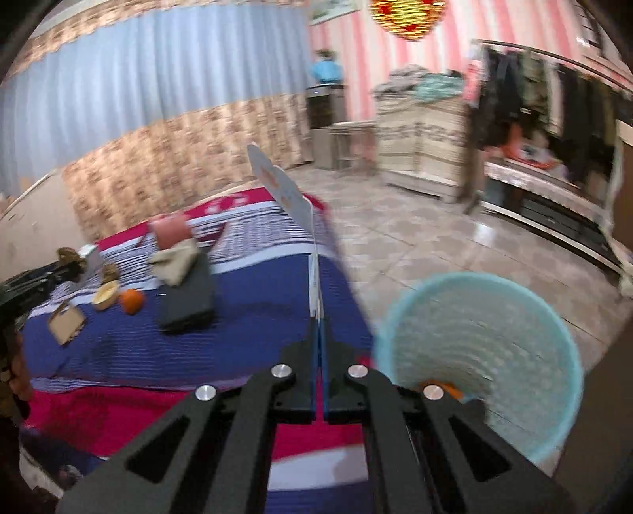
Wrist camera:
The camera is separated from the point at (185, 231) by thirty-nine centimetres.
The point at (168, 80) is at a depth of one hundred fifty-one centimetres.
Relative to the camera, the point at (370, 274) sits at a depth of one hundred nine centimetres.
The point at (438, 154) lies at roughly one hundred fifty-three centimetres from the camera.
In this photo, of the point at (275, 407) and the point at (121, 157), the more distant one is the point at (121, 157).
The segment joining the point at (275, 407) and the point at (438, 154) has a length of one hundred ninety-one centimetres.
